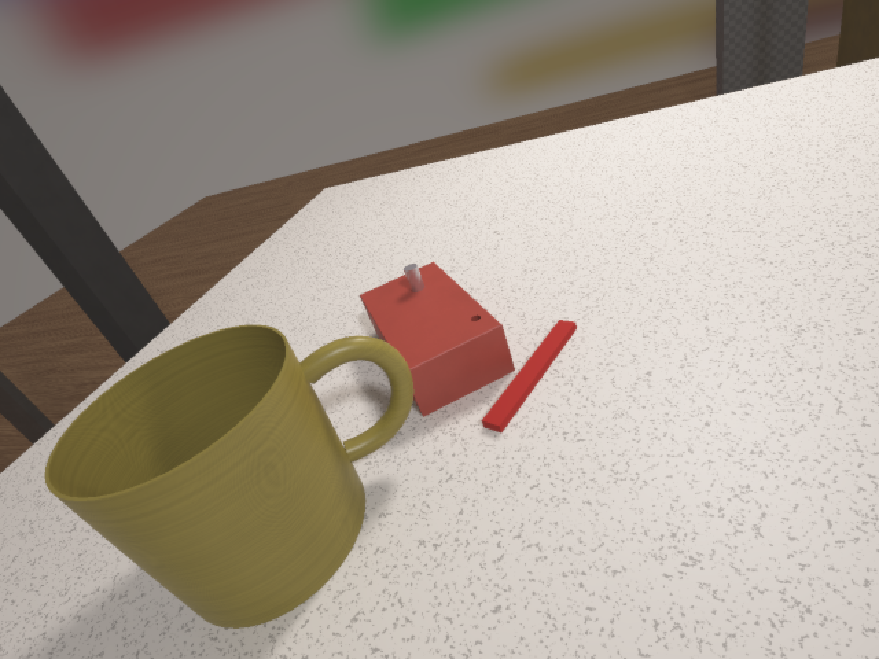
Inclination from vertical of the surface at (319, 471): 2 deg
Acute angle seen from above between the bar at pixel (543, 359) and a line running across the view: 53 deg
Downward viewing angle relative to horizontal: 32 deg
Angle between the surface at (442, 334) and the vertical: 90 deg
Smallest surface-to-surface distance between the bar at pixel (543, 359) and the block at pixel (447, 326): 0.6 centimetres
